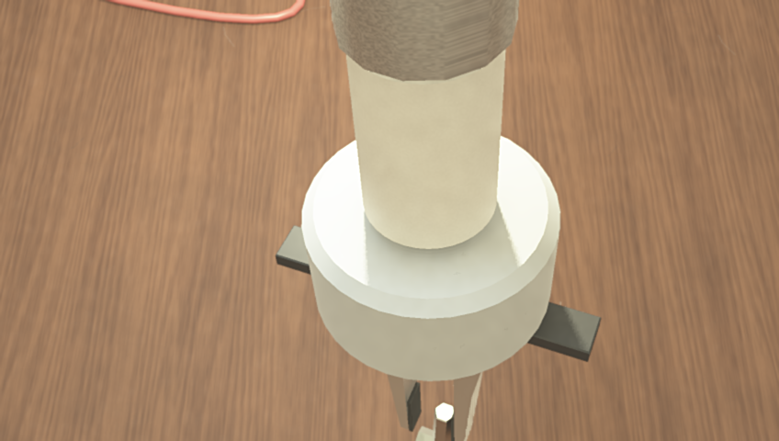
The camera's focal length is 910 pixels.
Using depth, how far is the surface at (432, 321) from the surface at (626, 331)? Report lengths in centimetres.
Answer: 35.9
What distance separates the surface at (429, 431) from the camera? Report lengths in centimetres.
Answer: 40.2
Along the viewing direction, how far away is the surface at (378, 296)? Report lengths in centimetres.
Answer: 25.8
